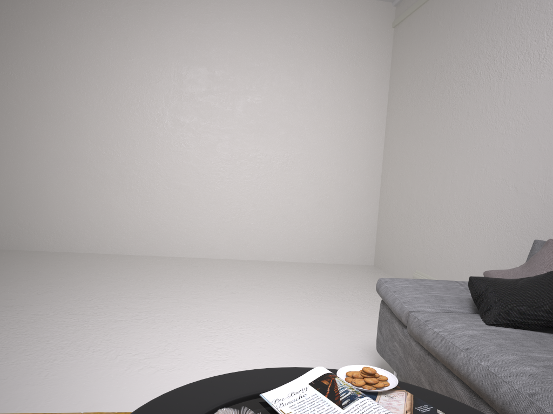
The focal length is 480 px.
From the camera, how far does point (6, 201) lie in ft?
17.0

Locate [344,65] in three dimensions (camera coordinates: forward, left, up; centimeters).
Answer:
(572, -58, 170)

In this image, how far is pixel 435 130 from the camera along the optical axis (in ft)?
14.9

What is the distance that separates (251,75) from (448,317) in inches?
166

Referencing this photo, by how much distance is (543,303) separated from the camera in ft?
6.33

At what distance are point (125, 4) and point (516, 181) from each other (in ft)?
14.5

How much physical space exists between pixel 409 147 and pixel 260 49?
2.05 m

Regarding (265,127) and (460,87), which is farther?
(265,127)

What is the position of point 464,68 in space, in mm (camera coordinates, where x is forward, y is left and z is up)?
(4083, -1438, 1187)

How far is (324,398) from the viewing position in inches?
45.0

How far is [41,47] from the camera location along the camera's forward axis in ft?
16.9

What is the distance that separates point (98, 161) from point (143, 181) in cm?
53

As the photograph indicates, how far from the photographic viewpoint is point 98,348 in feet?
8.55

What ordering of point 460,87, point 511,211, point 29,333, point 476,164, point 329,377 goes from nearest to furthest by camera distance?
point 329,377 → point 29,333 → point 511,211 → point 476,164 → point 460,87

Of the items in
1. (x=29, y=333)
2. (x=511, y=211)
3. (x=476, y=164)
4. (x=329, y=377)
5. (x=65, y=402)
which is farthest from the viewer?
(x=476, y=164)

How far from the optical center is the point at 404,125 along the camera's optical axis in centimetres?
528

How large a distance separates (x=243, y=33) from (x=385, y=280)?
3965mm

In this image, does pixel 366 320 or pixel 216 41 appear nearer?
pixel 366 320

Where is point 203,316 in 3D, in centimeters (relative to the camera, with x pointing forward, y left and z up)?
(333, 64, -76)

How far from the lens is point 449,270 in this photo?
4119 millimetres

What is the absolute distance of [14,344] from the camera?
2570mm

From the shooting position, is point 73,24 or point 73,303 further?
point 73,24

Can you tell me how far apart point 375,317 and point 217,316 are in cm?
118
